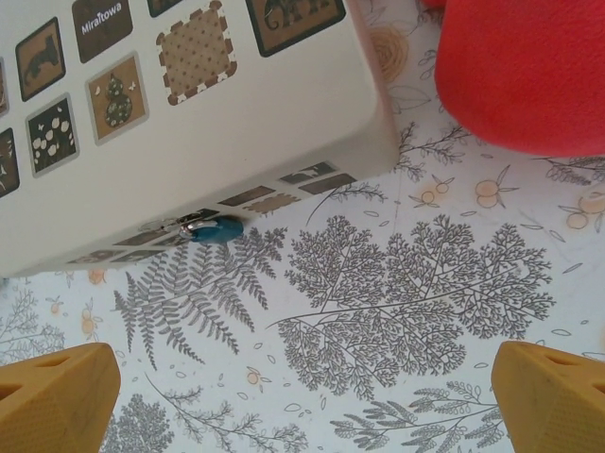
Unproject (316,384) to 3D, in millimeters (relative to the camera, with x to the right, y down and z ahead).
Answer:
(8, 97, 227)

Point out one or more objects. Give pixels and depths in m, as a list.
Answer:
- patterned box (189, 142): 0.171 m
- floral mat (416, 283): 0.209 m
- small blue-capped key (214, 229): 0.222 m

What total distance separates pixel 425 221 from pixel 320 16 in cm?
11.9

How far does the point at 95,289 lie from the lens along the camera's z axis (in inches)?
11.92

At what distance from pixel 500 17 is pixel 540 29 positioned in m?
0.016

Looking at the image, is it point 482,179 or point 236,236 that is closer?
point 482,179

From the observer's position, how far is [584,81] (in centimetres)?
12.0

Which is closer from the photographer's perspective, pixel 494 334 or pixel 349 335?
pixel 494 334

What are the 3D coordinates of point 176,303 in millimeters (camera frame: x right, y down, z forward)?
(-93, 57, 271)

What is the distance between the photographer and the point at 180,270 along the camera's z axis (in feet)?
0.891

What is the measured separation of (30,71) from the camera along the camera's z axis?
0.710ft

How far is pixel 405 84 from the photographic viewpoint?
21.9cm

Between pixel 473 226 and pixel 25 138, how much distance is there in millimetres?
259

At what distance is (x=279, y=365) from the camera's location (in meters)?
0.237

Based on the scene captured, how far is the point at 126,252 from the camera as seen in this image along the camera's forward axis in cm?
24.2

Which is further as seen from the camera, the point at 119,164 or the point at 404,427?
the point at 404,427

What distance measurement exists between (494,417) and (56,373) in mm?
200

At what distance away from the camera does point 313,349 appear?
0.229m
